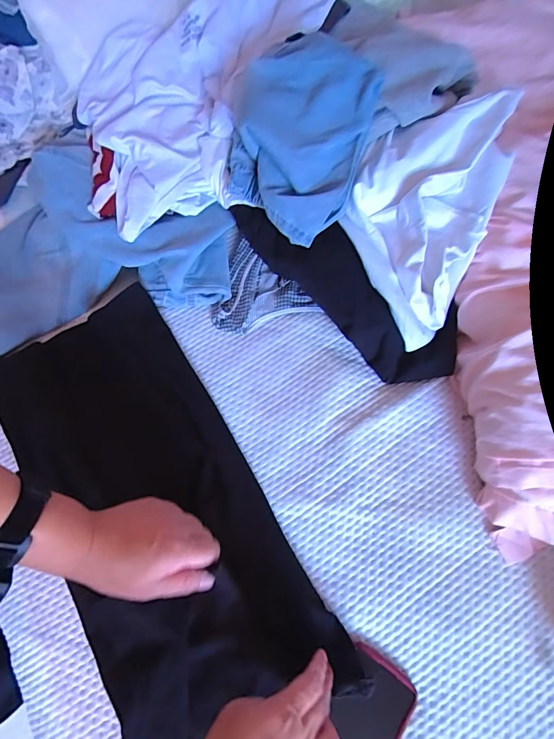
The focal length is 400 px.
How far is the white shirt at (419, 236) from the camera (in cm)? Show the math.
Edge pixels: (519, 90), (406, 351)
Real size ≈ 36.4 cm
Apparent size = sqrt((519 - 406)^2 + (351 - 90)^2) = 284 px
Depth = focal length * real size / apparent size = 400 * 36.4 / 284 = 51.3 cm
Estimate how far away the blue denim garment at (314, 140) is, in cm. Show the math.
Edge pixels: (337, 40), (279, 232)
Real size ≈ 25.4 cm
Apparent size = sqrt((337 - 279)^2 + (232 - 40)^2) = 201 px
Depth = focal length * real size / apparent size = 400 * 25.4 / 201 = 50.5 cm
